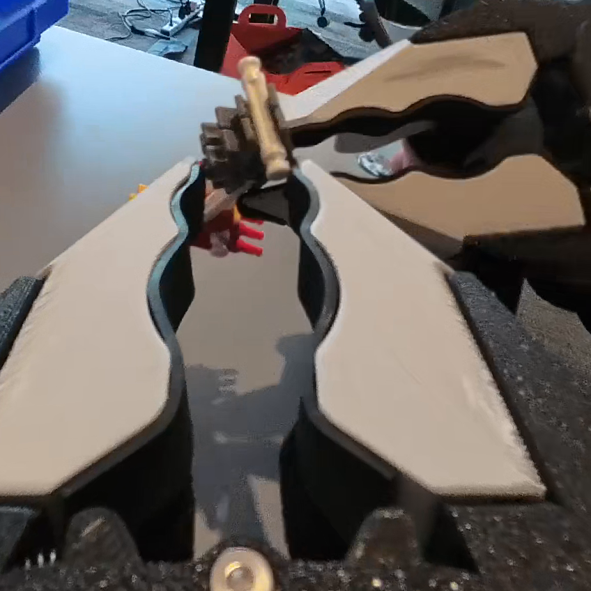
Prompt: I need to know: is the point at column 252, row 452 nearer the camera than the point at column 541, row 476 is?
Response: No

Prompt: Estimate the distance between the camera and the point at column 168, row 249. (Unit: cm)
Response: 9.8 cm

Prompt: Which is the closer of the two, the point at column 21, row 10 or the point at column 112, row 336?
Response: The point at column 112, row 336

